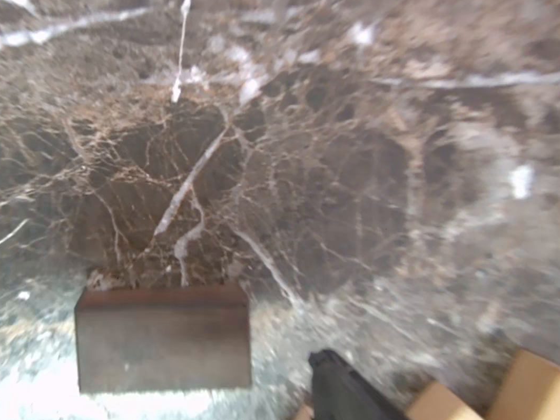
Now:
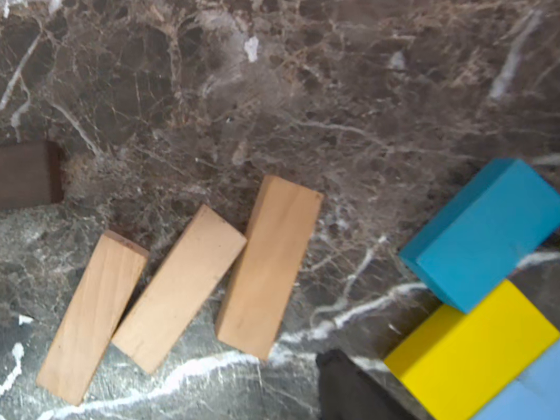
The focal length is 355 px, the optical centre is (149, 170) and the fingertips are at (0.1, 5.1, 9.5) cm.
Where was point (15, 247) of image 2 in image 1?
out of view
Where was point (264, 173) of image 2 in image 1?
[519, 346]
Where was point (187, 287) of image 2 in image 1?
out of view
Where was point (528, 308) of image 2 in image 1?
out of view
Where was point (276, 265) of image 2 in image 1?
out of view
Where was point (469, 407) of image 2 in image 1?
out of view
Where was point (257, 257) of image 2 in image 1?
out of view
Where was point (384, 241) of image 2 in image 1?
out of view
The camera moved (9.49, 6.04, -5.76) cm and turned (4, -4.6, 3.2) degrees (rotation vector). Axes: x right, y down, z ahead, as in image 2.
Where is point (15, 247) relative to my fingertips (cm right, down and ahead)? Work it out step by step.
Match in image 1: out of view, so can't triangulate
Depth by eye ≈ 18.7 cm
Right of the camera ≈ -7.1 cm
Down from the camera ≈ 3.8 cm
Offset = (right, down, depth) - fingertips = (-7.1, 3.8, 18.7) - (0.1, 5.1, 9.5) = (-7.2, -1.3, 9.2) cm
If I closed now, would that point be between the fingertips? no
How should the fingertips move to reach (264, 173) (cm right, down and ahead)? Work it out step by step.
Match in image 1: (519, 346)
Lens distortion: small
With the camera's turn undone = (519, 346) rotated by (-4, 4.6, -3.2) degrees = (613, 372)
Disparity in x = 613 - 264 = 349 px
Pixels from centre = 613 - 149 = 464 px
Depth = (focal length * move right - pixels from centre * move ahead) / disparity = (355 * 9.49 - 464 * (-5.76)) / 349 = (3368.95 - (-2672.64)) / 349 = 6041.59 / 349 = 17.3 cm
Right of the camera = (x - centre x) * depth / focal length = (264 - 149) * 17.3 / 355 = 5.6 cm
Down from the camera = (y - centre y) * depth / focal length = (173 - 170) * 17.3 / 355 = 0.1 cm
Offset = (right, down, depth) - fingertips = (5.6, 0.1, 17.3) - (0.1, 5.1, 9.5) = (5.5, -5.0, 7.8) cm
If I closed now, would that point be between the fingertips? no
